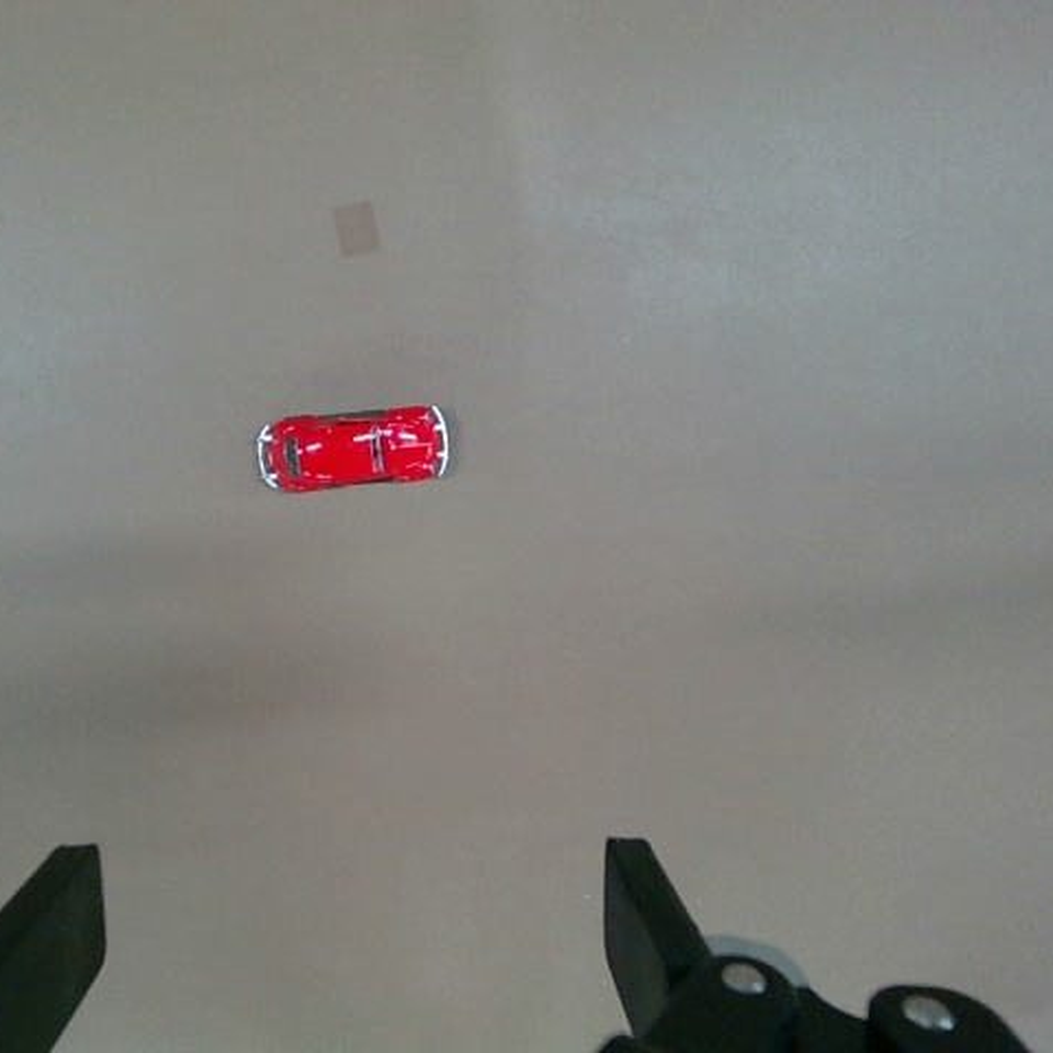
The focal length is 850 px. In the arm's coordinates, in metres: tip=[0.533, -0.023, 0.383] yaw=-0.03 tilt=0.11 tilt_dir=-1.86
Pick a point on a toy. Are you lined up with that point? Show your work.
Toy: pixel (354, 453)
Going straight down, the gripper lands at: (414, 512)
Error right in the image: about -0.035 m
Error up in the image: about 0.041 m
Image right, in the arm's axes = (cos(yaw), sin(yaw)) = (cos(-0.03), sin(-0.03)) = (1.000, -0.030)
Image up, in the arm's axes = (-sin(yaw), cos(yaw)) = (0.030, 1.000)
Move = error right * image right + error up * image up = -0.035 * (1.000, -0.030) + 0.041 * (0.030, 1.000) = (-0.034, 0.042) m
New position = tip + move = (0.533, -0.023) + (-0.034, 0.042) = (0.499, 0.019) m
Length of the move = sqrt((-0.034)^2 + 0.042^2) = 0.054 m
Lined up (within 0.02 m)? 0.054 >= 0.02, so no
